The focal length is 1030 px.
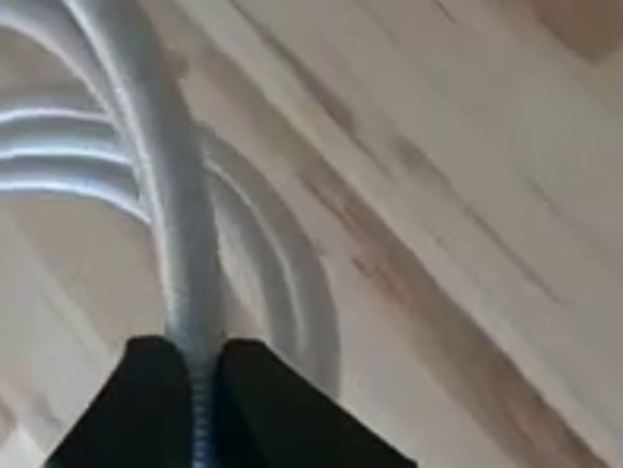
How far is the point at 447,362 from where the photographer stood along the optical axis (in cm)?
25.7

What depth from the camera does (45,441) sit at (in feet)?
1.03

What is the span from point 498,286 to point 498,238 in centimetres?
1.1

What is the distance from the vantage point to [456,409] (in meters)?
0.26

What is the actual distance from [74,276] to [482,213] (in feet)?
0.40

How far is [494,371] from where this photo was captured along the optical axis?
0.25 metres

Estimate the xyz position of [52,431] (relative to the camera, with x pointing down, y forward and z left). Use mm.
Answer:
(62, 313, 81)

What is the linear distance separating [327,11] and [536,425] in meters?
0.11

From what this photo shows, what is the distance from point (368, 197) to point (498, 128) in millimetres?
35

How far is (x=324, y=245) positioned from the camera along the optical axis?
266 mm

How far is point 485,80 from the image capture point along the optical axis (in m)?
0.24

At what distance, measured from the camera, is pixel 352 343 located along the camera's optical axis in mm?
267

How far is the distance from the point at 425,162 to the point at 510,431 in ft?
0.22

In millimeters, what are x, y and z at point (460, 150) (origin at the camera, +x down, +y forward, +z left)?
(-20, 249, -33)

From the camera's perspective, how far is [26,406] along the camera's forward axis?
316 millimetres

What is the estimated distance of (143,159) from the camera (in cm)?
10.5

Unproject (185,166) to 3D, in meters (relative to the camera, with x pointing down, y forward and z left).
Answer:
(-0.007, 0.105, 0.013)
